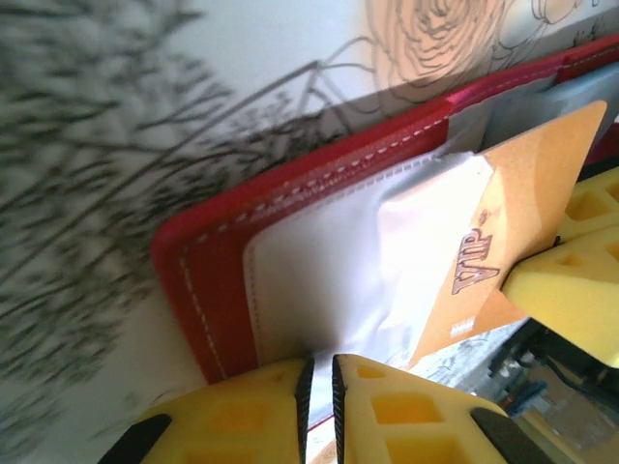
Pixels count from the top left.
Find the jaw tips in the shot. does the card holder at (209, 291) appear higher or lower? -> higher
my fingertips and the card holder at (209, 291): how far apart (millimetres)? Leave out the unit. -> 46
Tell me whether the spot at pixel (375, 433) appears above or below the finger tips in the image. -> below
